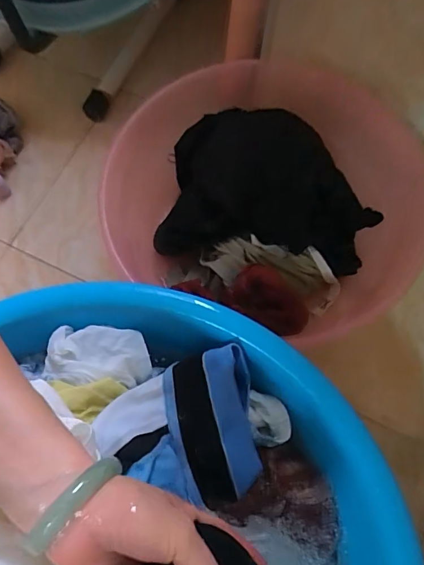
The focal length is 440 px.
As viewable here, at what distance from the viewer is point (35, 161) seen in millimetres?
671

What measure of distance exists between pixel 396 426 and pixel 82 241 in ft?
1.520

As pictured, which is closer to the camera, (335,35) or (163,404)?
(163,404)

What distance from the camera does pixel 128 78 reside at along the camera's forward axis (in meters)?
0.735

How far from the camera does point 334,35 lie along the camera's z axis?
55.6 centimetres

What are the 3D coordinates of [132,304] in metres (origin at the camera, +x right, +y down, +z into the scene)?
(-0.073, 0.022, 0.392)

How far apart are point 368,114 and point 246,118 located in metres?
0.157

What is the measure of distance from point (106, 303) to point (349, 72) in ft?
1.345

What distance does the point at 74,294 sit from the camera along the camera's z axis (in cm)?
38.9

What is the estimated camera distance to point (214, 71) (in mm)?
551

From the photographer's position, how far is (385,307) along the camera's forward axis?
0.445 m

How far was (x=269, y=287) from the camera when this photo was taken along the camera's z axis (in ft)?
1.562

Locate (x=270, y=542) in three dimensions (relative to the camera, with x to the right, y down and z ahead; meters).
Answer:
(0.052, 0.231, 0.361)

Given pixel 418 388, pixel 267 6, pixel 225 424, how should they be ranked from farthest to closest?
pixel 267 6 > pixel 418 388 > pixel 225 424

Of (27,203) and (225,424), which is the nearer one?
(225,424)

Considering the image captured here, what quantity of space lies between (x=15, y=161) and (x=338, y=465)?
595 millimetres

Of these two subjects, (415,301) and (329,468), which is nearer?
(329,468)

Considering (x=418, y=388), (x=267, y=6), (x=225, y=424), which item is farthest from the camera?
(x=267, y=6)

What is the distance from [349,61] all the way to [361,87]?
0.109 ft

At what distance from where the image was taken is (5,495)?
214 millimetres

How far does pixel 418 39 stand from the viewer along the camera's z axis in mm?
542

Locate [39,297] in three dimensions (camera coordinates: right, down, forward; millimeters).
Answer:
(-156, 15, 385)

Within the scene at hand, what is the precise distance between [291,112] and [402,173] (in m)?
0.175
